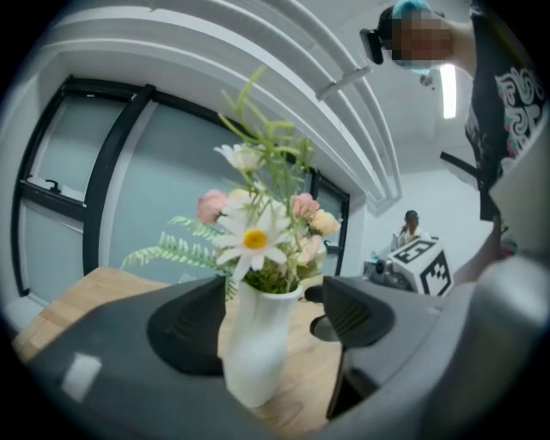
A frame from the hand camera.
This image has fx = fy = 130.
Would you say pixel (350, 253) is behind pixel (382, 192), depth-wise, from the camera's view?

No.

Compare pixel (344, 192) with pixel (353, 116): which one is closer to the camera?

It looks like pixel (353, 116) is nearer.

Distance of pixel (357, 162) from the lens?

The depth is 4.7 feet.

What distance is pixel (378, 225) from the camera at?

The camera is 7.8 feet from pixel (378, 225).

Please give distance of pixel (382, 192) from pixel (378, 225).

Best guess: 2.4 feet.

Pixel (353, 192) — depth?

It's about 6.1 feet away.

